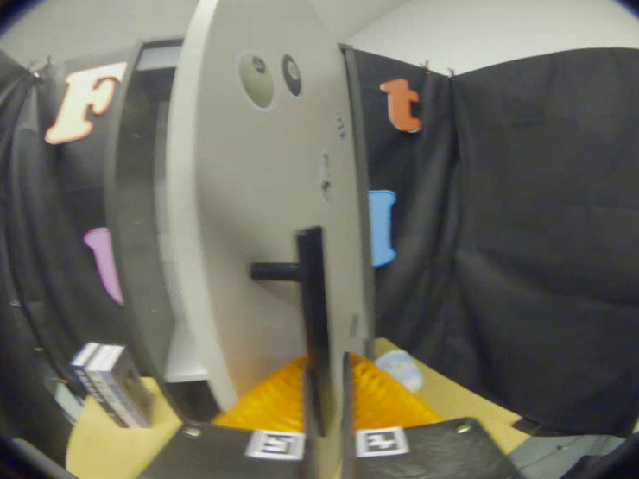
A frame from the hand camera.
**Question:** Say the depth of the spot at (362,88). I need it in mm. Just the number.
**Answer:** 912

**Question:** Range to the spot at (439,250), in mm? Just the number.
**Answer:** 1108

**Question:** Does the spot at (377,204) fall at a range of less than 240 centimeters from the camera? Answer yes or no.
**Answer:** yes

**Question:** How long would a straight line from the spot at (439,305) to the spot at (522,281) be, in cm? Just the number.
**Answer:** 42.2

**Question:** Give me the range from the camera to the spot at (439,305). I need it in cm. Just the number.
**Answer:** 116.4

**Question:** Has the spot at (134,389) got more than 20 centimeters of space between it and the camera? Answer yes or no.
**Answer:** yes

